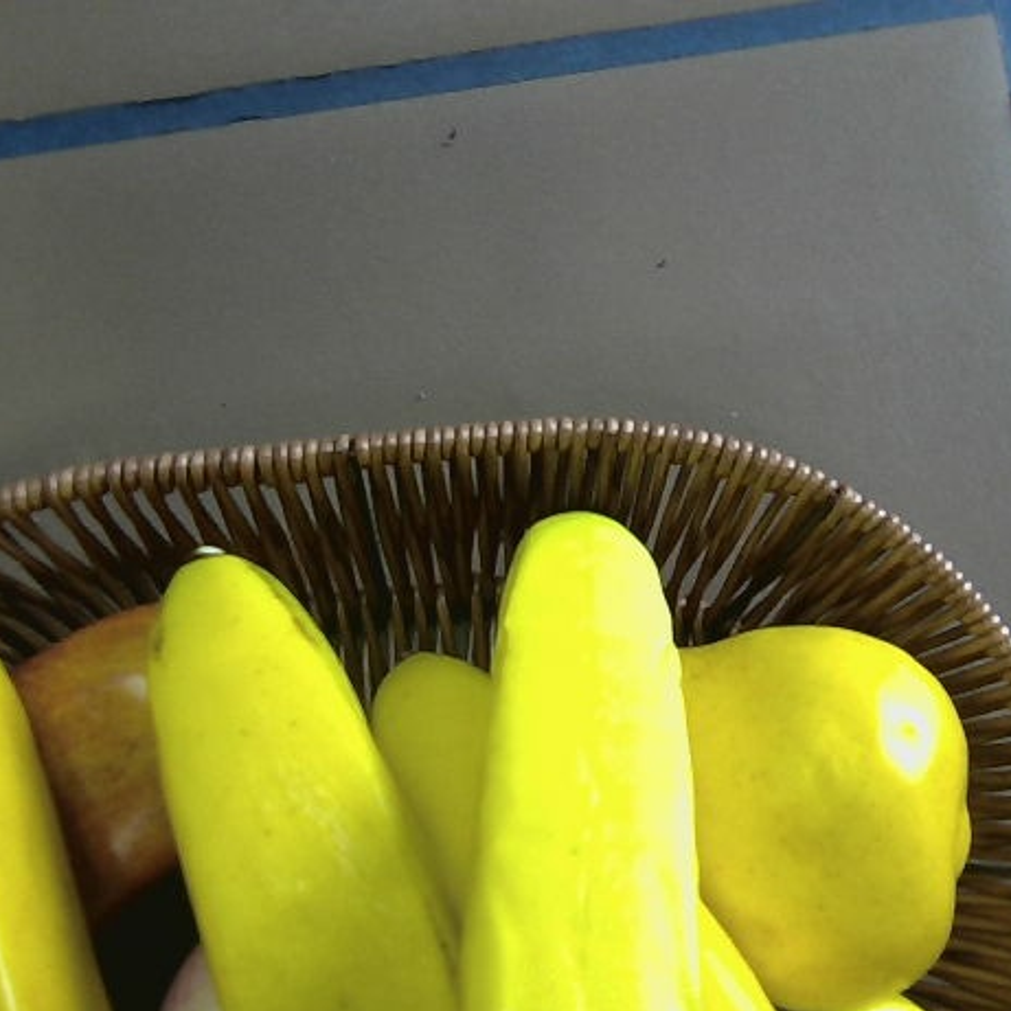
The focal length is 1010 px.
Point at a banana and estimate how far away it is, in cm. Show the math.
Location: (325, 926)
Opposite edges: (178, 847), (393, 783)
Span in the image = sqrt((393 - 178)**2 + (847 - 783)**2) = 224 px
Physical span ~ 3.5 cm
Distance = focal length * physical span / span in the image = 1010 * 3.5 / 224 = 15.8 cm
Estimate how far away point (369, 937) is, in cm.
15.7
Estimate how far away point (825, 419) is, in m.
0.271
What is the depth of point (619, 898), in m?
0.144
